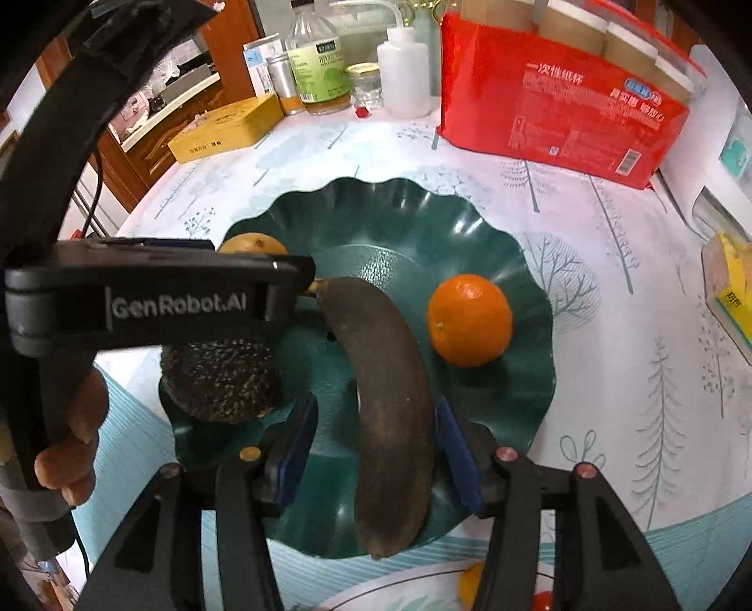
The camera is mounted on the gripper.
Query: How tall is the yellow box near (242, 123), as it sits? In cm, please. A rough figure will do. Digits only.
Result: 5
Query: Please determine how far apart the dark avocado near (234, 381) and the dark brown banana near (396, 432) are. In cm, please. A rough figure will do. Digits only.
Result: 8
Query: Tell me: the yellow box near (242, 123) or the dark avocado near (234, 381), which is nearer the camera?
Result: dark avocado
